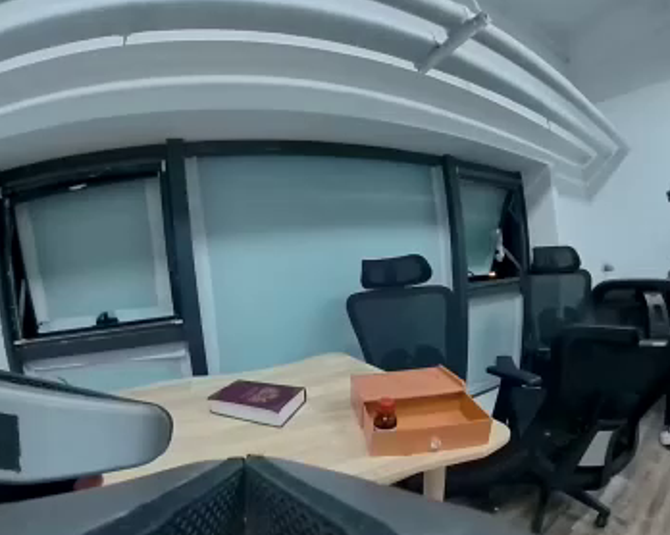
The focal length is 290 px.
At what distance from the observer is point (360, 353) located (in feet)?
5.560

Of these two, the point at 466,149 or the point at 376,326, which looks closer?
the point at 376,326

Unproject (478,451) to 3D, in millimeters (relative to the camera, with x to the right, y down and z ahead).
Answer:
(297, 334, 498)

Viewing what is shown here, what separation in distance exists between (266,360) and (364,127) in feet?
4.294

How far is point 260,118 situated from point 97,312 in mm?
1255

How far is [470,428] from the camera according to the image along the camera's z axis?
508 mm

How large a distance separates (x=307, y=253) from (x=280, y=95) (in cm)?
78.0

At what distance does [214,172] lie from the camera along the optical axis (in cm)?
137.6

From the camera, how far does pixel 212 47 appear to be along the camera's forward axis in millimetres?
975

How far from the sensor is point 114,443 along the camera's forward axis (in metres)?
0.074

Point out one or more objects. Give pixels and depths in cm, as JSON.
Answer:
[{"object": "box", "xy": [420, 408], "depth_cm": 63.4}]

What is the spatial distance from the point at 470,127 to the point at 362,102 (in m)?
0.778

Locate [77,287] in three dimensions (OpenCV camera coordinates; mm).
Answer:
(-1270, 58, 1092)

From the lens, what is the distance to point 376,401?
61.1 cm

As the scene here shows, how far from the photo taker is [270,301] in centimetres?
147.2

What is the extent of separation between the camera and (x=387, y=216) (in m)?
1.850

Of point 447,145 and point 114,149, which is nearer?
point 114,149
